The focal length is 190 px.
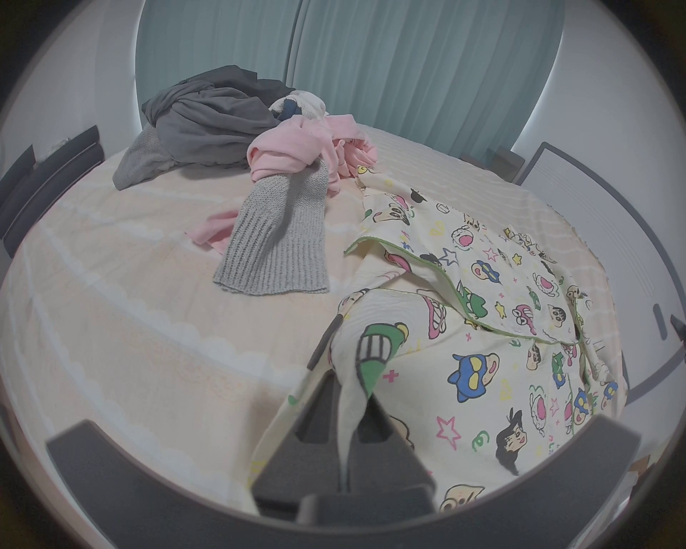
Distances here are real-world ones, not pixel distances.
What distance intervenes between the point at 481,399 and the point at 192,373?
19.8 centimetres

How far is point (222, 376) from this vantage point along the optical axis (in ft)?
0.302

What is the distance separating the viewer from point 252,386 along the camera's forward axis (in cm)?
9.4

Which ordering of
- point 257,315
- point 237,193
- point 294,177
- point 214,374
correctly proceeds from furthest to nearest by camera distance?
point 237,193 > point 294,177 > point 257,315 > point 214,374

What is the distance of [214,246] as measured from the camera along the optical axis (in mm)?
150

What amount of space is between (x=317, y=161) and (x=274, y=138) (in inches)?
2.08

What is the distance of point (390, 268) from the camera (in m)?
0.154

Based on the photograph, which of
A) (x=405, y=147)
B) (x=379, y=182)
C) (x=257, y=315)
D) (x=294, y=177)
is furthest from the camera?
(x=405, y=147)

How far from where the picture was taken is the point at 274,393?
0.094 metres

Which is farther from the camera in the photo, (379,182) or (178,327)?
(379,182)

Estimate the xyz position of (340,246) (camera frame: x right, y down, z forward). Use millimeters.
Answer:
(-2, -28, 183)

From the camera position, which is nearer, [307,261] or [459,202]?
[307,261]

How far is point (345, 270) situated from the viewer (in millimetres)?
165

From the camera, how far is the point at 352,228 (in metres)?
0.205

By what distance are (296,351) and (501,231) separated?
1.593 feet

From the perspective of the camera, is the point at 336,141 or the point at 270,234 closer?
the point at 270,234

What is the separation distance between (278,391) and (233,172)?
309mm

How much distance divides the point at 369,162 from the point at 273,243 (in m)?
0.237

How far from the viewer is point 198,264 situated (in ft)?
0.448

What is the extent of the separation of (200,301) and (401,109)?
1.479m

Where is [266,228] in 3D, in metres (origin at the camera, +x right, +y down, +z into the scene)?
(-0.063, -0.038, 0.146)

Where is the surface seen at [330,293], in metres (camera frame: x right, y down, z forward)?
(-0.009, 0.016, 0.148)

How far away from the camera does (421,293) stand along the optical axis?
0.509 ft
